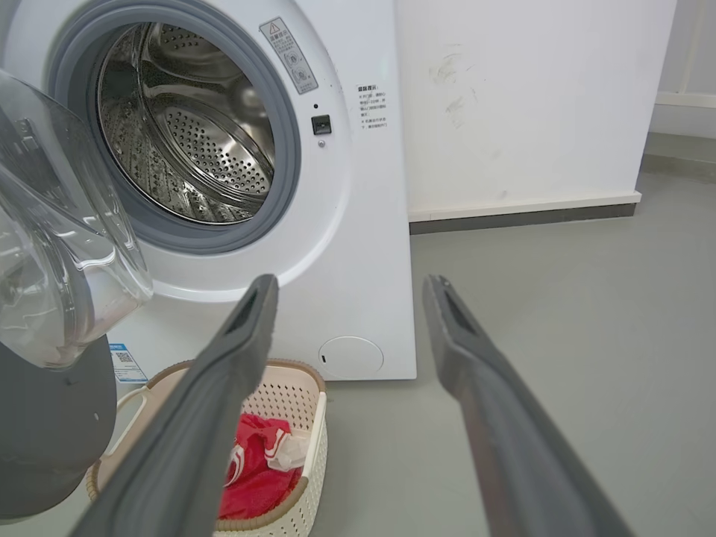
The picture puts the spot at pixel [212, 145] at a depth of 33.7 inches.
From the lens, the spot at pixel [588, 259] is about 38.2 inches away.
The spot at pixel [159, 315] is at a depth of 24.7 inches.
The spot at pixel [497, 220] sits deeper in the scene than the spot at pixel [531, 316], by 12.4 inches.
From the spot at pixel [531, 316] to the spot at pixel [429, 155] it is 20.2 inches.
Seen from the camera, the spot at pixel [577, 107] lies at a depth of 37.9 inches.
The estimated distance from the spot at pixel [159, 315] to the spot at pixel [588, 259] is 39.5 inches.
